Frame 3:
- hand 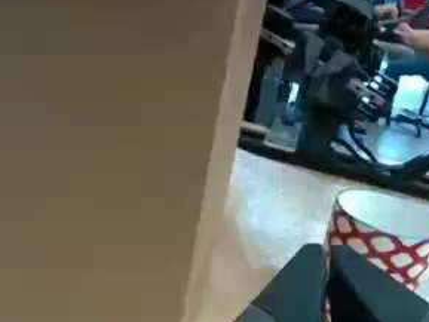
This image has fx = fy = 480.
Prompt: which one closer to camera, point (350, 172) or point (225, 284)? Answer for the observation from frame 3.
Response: point (225, 284)

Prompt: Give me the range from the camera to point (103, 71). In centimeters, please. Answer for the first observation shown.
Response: 22.5

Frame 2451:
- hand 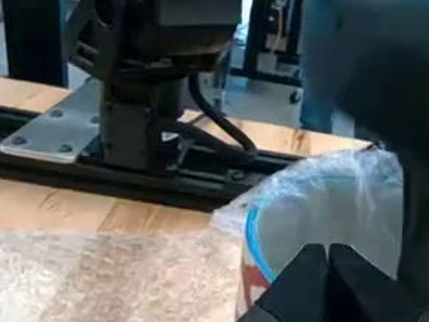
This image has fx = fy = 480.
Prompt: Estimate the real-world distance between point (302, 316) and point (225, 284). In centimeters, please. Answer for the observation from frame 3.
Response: 33.5

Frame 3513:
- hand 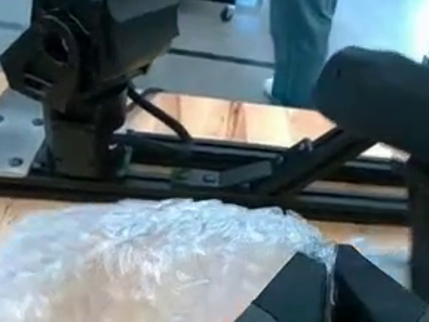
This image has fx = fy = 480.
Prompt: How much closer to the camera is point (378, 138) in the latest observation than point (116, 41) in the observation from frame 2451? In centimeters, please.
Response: 14.0

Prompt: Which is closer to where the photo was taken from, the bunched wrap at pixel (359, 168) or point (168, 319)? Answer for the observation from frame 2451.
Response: bunched wrap at pixel (359, 168)

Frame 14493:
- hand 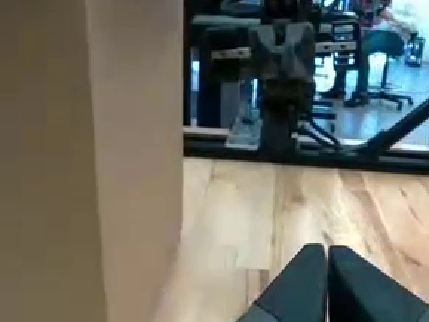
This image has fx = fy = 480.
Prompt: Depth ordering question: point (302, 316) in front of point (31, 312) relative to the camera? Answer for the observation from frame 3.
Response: yes

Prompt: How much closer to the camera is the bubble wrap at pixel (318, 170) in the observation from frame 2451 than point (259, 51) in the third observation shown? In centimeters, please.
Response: 249.9

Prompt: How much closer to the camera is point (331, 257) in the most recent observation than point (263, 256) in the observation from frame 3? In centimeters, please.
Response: 35.4

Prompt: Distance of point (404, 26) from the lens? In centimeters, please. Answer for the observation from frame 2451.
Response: 9.0

